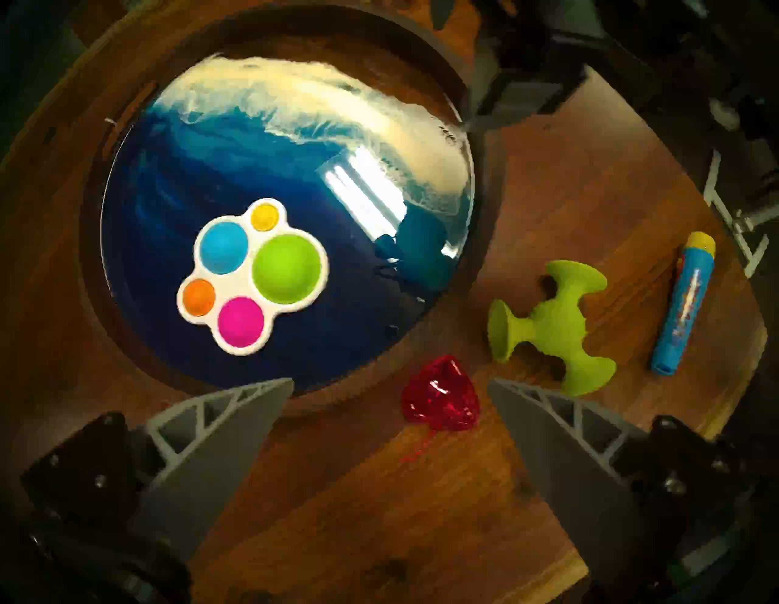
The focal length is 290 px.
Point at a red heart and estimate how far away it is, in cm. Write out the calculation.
Pixel: (439, 397)
Edge pixels: (408, 420), (471, 382)
Size in pixels = √((471 - 408)² + (420 - 382)²) = 74 px
True size ≈ 6.0 cm
Distance = focal length · true size / size in pixels = 290 · 6.0 / 74 = 23.5 cm
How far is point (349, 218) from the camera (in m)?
0.263
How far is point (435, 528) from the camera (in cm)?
24.5
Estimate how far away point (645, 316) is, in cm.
26.2
